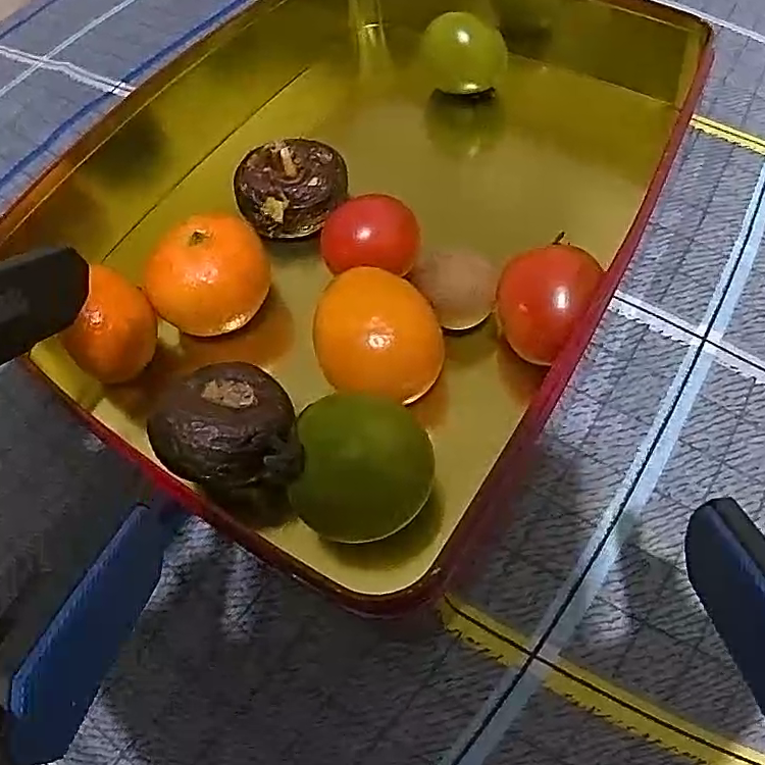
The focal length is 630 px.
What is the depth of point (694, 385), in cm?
17.6
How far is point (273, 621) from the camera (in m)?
0.15
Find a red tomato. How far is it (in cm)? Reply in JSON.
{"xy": [368, 230], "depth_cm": 18.2}
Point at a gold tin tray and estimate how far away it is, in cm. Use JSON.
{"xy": [572, 146], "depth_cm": 23.8}
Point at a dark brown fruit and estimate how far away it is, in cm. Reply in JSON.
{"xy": [289, 183], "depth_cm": 20.4}
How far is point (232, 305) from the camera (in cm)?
17.9
